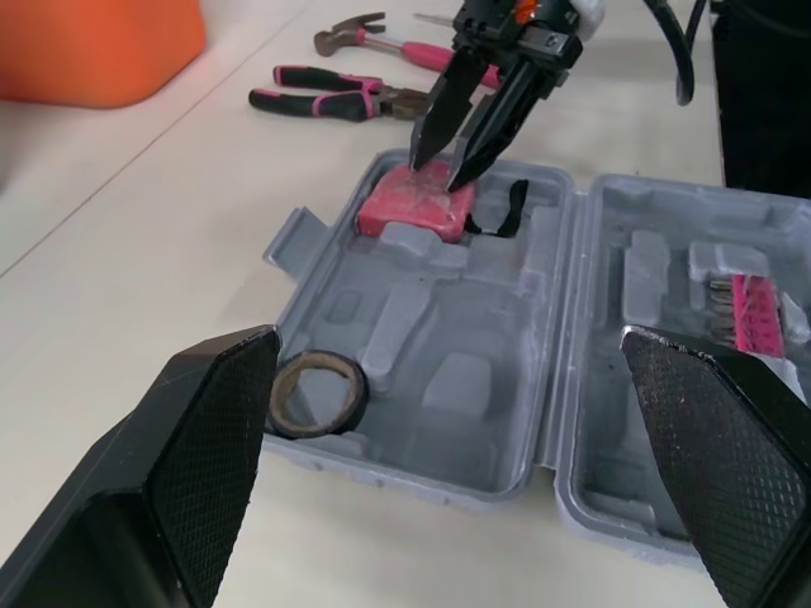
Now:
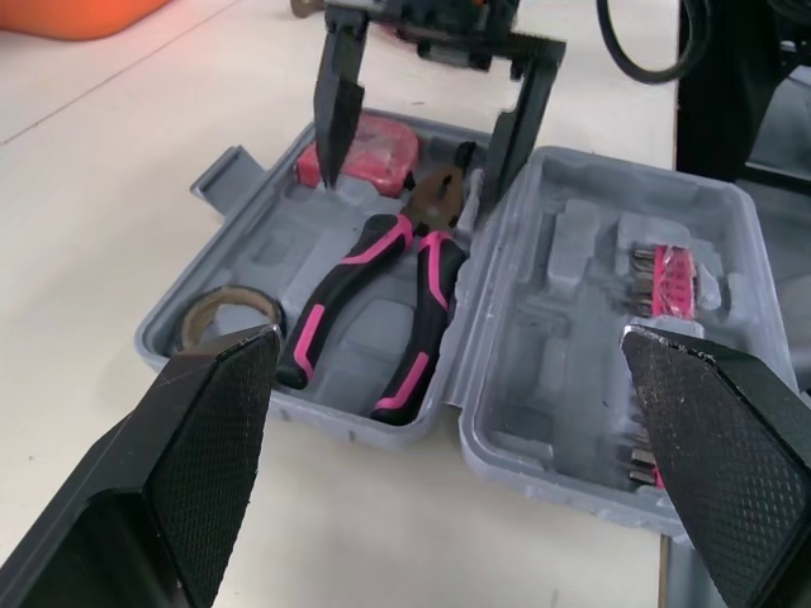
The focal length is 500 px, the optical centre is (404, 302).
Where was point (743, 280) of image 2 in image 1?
out of view
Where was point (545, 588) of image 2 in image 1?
out of view
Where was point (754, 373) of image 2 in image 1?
on the gripper
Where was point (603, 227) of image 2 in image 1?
[674, 258]
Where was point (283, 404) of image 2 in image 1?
[379, 476]
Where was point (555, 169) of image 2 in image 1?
[616, 199]
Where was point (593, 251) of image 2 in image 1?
[667, 286]
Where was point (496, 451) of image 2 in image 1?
[596, 515]
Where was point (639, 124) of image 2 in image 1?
[695, 138]
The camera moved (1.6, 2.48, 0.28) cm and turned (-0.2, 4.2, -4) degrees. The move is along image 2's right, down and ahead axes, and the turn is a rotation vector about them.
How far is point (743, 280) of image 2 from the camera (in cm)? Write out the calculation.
Same point in image 1: out of view, so can't triangulate
Estimated depth ≈ 23.0 cm
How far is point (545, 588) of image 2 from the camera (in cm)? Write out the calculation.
Same point in image 1: out of view, so can't triangulate
Estimated depth ≈ 15.4 cm
